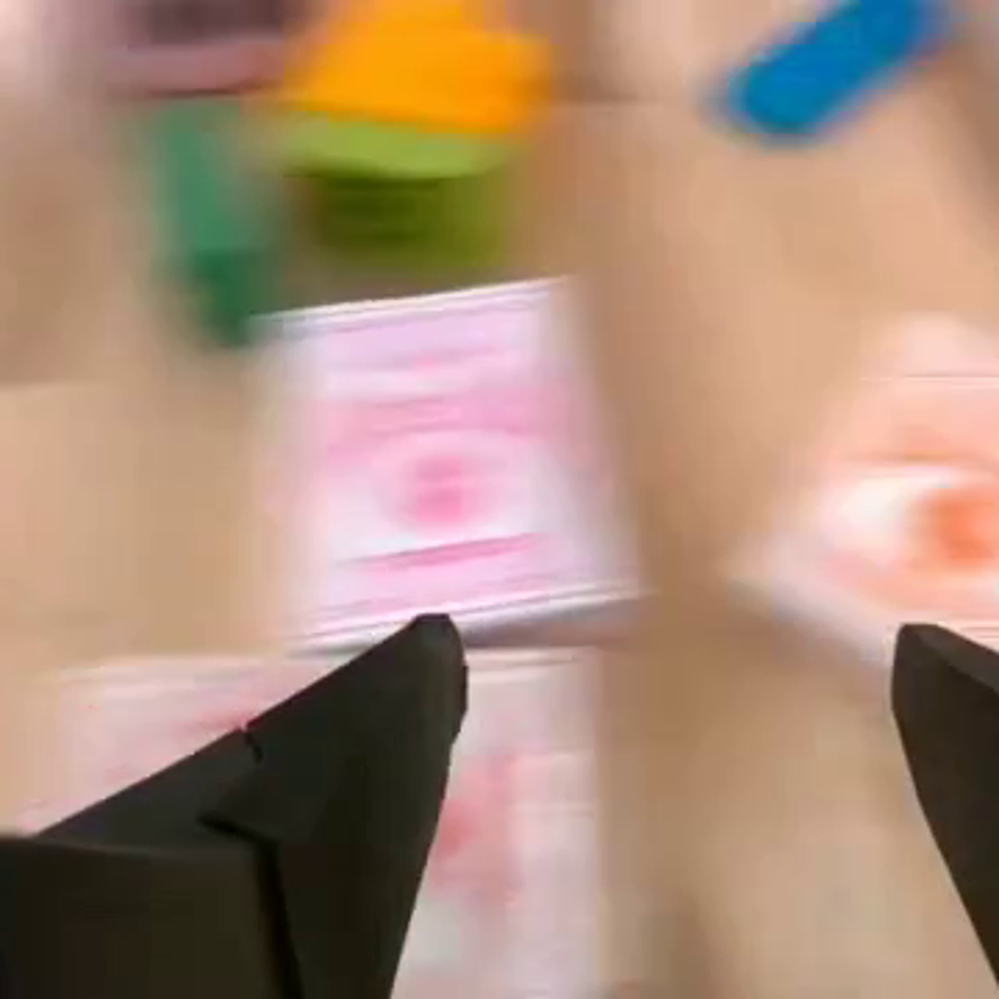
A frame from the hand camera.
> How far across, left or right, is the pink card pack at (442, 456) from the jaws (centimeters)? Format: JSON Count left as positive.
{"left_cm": 4.4}
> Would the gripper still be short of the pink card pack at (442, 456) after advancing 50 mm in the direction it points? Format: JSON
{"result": true}
